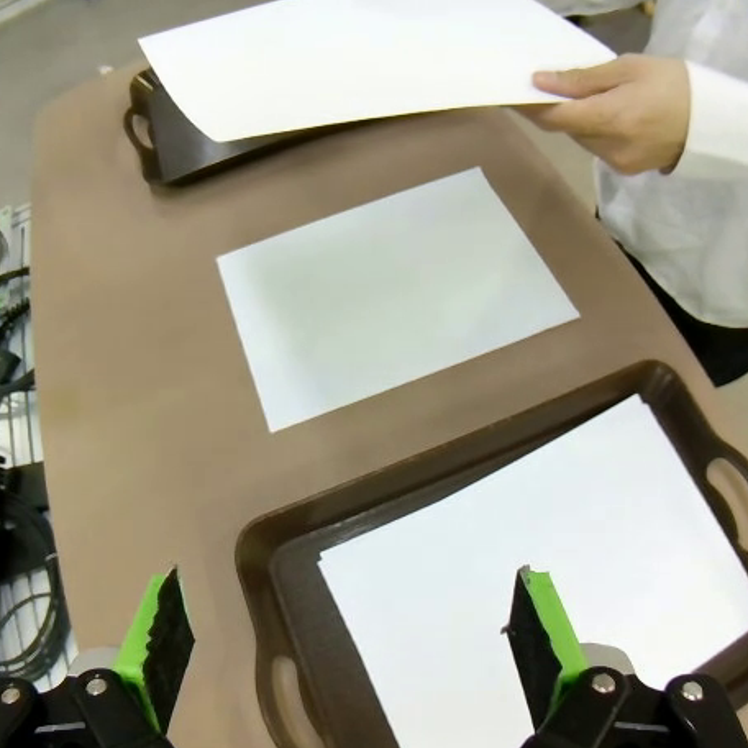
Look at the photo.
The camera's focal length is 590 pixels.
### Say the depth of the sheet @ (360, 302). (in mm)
About 543 millimeters

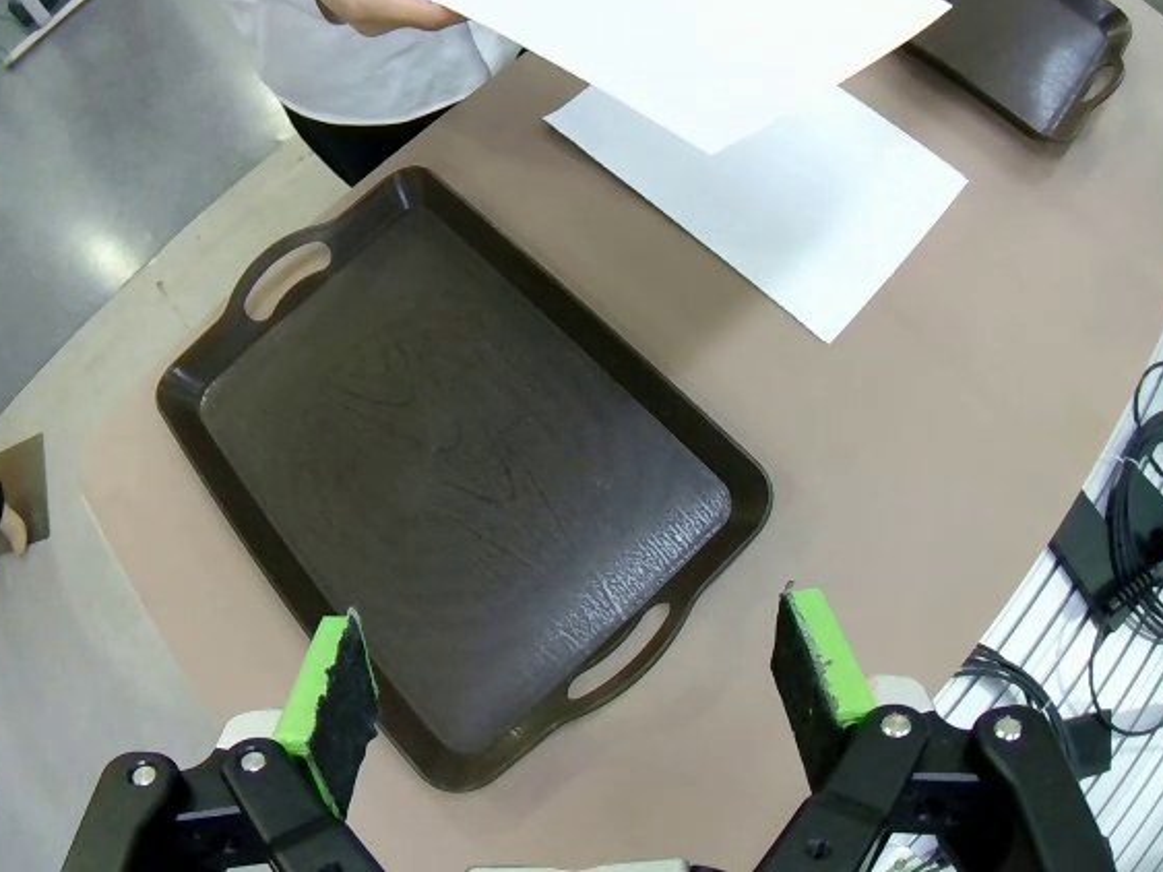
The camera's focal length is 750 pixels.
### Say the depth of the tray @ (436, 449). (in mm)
About 520 millimeters

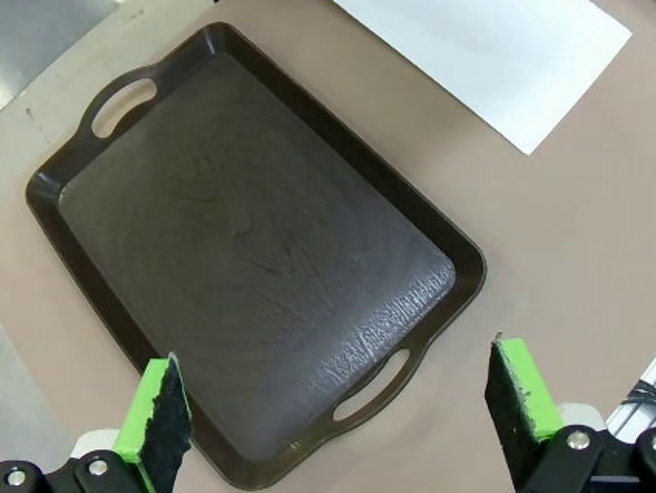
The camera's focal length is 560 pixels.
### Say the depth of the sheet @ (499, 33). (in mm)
About 563 millimeters

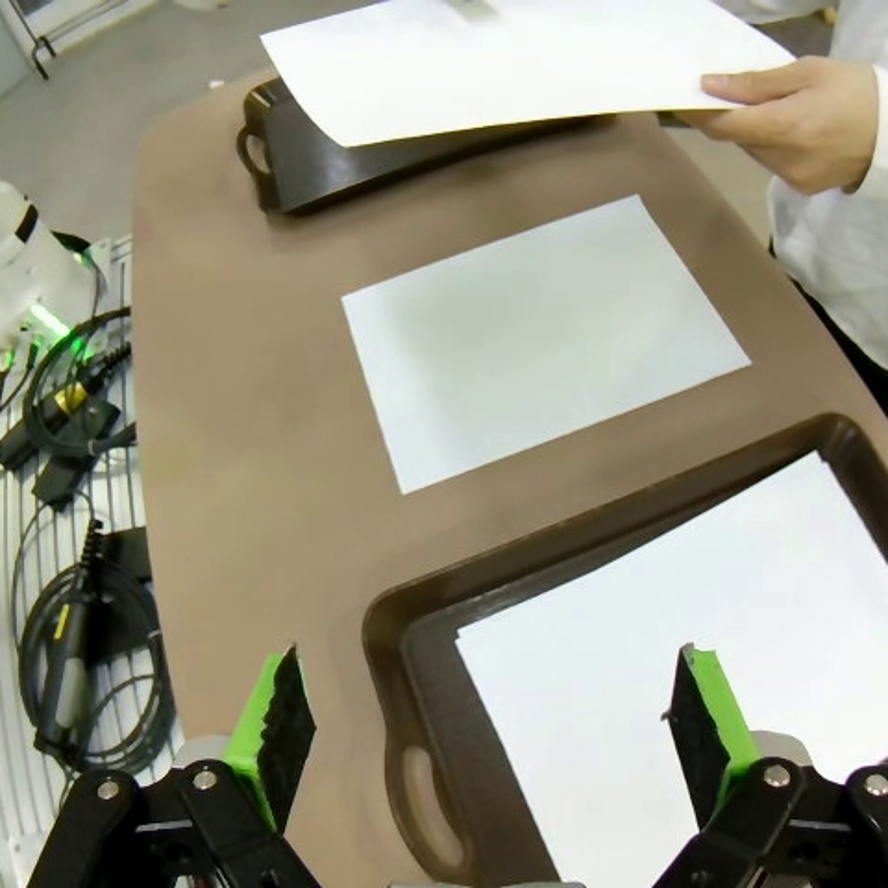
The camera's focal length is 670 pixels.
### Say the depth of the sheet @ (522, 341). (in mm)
About 543 millimeters

